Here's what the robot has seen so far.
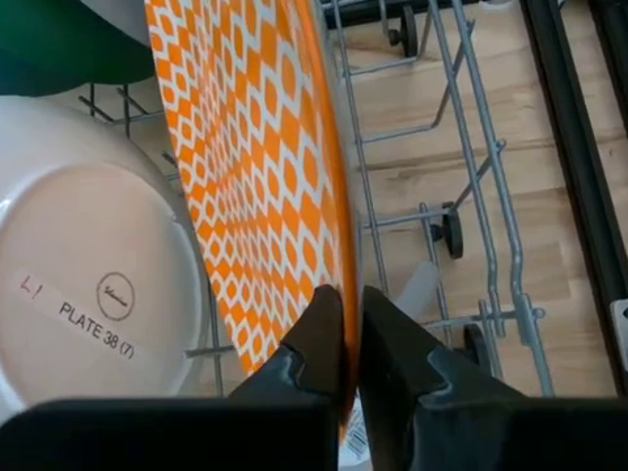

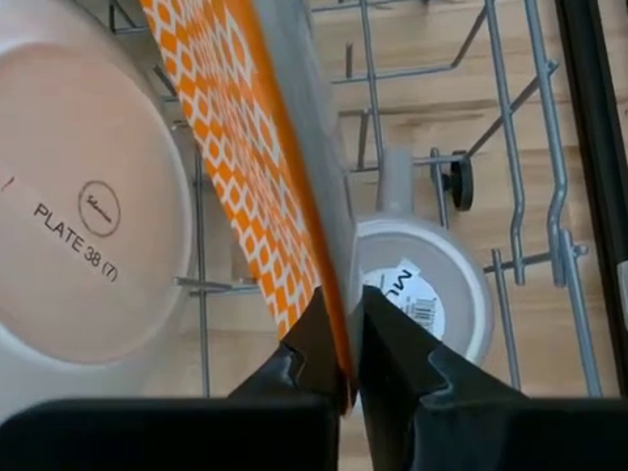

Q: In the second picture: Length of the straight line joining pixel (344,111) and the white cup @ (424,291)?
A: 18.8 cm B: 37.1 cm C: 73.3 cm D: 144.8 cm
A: A: 18.8 cm
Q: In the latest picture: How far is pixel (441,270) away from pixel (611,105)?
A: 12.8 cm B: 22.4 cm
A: B: 22.4 cm
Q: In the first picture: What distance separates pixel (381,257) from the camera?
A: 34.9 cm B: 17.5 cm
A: A: 34.9 cm
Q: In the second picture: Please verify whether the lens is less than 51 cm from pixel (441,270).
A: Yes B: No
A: A: Yes
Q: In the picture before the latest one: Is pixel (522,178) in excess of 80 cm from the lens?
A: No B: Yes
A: A: No
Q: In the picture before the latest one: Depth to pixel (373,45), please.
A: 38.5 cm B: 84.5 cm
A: A: 38.5 cm
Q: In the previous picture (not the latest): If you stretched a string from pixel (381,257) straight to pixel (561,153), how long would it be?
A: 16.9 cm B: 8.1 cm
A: A: 16.9 cm
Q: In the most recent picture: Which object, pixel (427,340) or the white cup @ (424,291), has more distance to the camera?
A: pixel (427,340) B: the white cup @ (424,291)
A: B: the white cup @ (424,291)
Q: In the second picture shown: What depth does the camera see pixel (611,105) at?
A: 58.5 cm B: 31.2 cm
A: B: 31.2 cm
